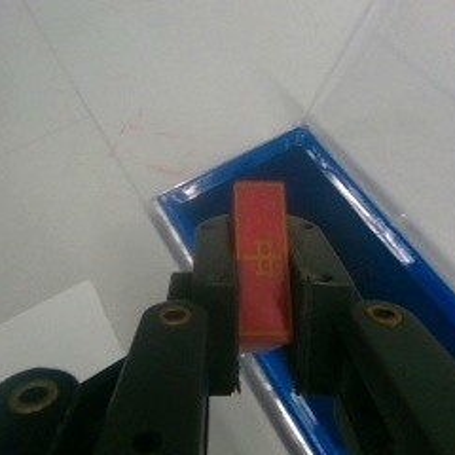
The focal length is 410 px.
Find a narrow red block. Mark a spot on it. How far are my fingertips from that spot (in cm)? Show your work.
Where the fingertips would meet: at (250, 251), depth ≈ 11.2 cm
Narrow red block: at (260, 213), depth ≈ 9.3 cm
Ahead = object depth - fingertip depth = 9.3 - 11.2 = -1.9 cm
Right of the fingertips ≈ 0.1 cm
Down from the fingertips ≈ -1.0 cm
Total distance = √(ahead² + right² + down²) = √((-1.9)² + 0.1² + (-1.0)²) = 2.1 cm
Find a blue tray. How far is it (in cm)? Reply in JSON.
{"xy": [395, 277], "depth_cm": 16.9}
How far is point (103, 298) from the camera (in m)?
0.185
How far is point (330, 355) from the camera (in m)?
0.077
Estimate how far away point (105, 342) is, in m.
0.176
